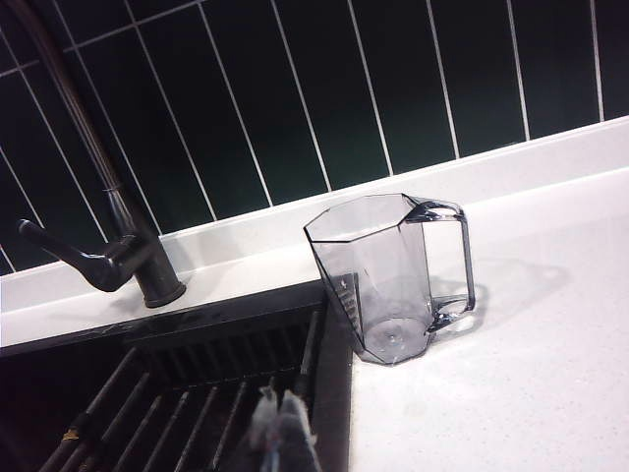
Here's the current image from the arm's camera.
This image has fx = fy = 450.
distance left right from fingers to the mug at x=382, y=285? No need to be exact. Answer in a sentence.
To line the gripper up with the mug at x=382, y=285, it needs to move 45 mm right.
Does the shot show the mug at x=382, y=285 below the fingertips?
No.
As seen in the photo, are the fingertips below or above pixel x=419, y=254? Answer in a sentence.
In the photo, the fingertips are below pixel x=419, y=254.
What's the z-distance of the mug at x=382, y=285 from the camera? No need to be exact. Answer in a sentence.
The camera sees the mug at x=382, y=285 at a depth of 283 mm.
